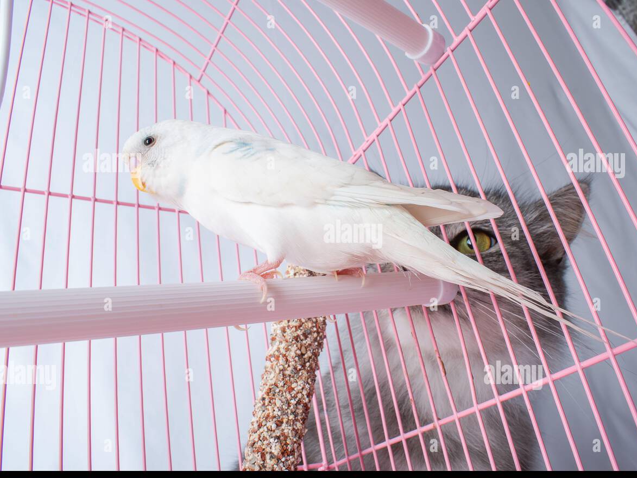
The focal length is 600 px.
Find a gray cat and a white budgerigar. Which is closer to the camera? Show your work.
Gray cat: at (449, 361), depth ≈ 38.0 cm
White budgerigar: at (310, 208), depth ≈ 21.1 cm
Compare the depths: 21.1 < 38.0
Closer to the camera: white budgerigar
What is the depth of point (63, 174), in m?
0.451
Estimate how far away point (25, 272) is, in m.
0.430
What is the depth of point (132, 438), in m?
0.487
